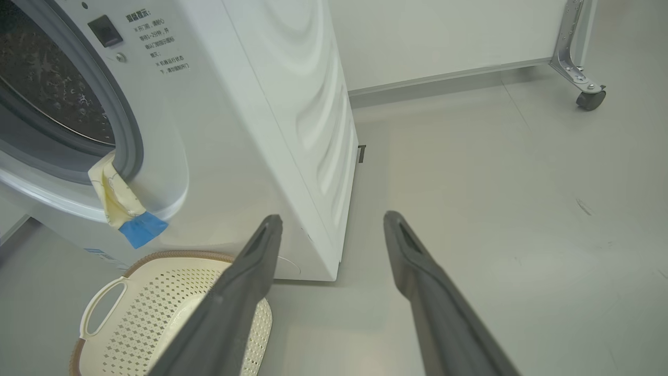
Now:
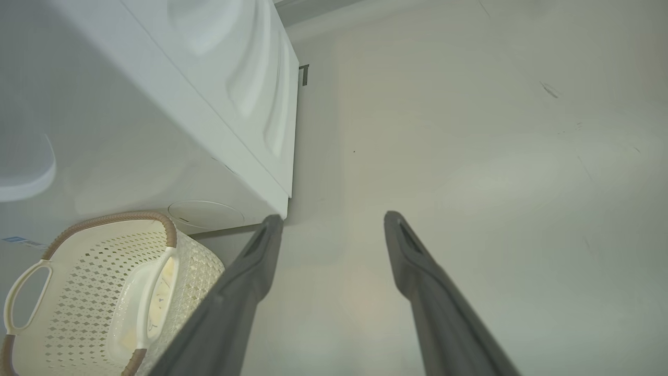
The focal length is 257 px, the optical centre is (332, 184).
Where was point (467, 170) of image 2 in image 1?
[503, 269]
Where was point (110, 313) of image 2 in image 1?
[158, 336]
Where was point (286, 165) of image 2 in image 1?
[340, 233]
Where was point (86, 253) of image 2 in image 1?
[157, 277]
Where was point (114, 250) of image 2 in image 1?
[178, 278]
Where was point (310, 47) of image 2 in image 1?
[369, 130]
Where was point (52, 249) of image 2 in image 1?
[133, 269]
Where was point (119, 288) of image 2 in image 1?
[171, 313]
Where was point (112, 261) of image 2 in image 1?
[173, 288]
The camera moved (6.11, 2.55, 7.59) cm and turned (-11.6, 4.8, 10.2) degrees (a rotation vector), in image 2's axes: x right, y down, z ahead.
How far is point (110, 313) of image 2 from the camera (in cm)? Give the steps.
In image 1: (158, 336)
Lens distortion: too large to triangulate
Estimated depth ≈ 43.1 cm
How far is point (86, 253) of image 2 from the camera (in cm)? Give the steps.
In image 1: (157, 277)
Lens distortion: too large to triangulate
Estimated depth ≈ 41.3 cm
